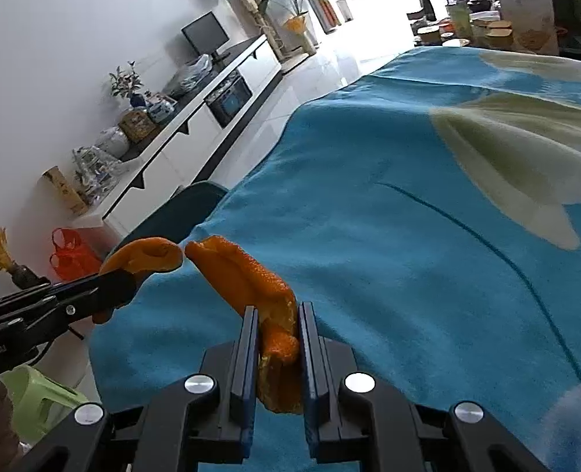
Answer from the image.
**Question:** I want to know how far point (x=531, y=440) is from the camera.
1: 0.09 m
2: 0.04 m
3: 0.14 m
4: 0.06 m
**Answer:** 1

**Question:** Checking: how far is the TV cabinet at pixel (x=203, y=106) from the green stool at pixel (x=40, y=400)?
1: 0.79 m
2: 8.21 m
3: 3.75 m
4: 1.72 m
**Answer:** 4

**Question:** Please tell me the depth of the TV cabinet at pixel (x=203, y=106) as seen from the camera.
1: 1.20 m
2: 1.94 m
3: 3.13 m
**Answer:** 2

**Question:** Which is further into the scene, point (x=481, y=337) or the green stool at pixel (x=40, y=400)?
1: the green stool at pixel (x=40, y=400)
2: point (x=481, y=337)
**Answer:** 1

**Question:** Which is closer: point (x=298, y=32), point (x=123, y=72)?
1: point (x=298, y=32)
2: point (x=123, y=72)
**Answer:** 2

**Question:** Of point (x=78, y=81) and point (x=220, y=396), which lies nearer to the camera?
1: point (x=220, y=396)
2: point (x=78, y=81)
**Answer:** 1

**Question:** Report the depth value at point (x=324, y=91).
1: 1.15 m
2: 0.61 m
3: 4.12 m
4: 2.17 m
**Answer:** 4

